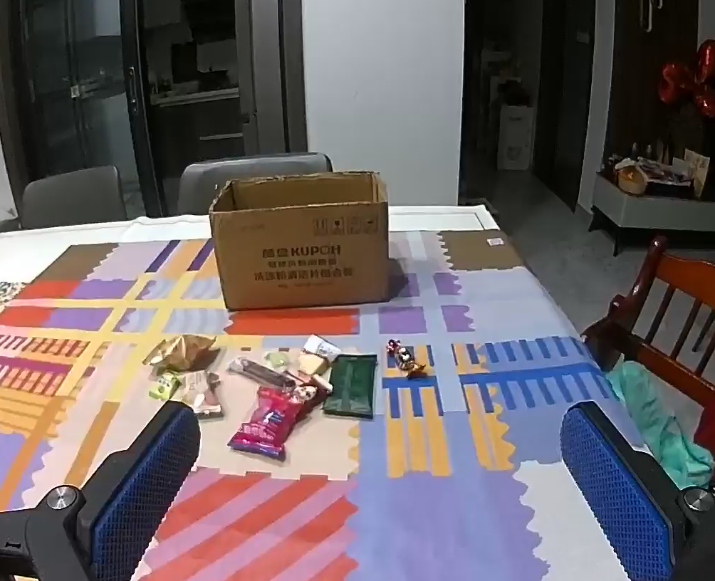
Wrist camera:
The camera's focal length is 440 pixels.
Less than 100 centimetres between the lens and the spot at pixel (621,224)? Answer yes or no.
no

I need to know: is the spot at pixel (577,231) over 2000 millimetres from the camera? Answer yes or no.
yes

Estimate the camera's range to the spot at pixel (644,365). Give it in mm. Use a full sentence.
The camera is separated from the spot at pixel (644,365) by 647 millimetres.

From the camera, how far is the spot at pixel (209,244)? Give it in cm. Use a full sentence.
The spot at pixel (209,244) appears at a camera distance of 82.9 centimetres.

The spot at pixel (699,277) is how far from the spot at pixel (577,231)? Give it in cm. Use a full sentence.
A straight line from the spot at pixel (577,231) to the spot at pixel (699,277) would be 220.4 centimetres long.

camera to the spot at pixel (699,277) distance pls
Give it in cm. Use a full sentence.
Relative to the camera, the spot at pixel (699,277) sits at a depth of 56.2 centimetres.

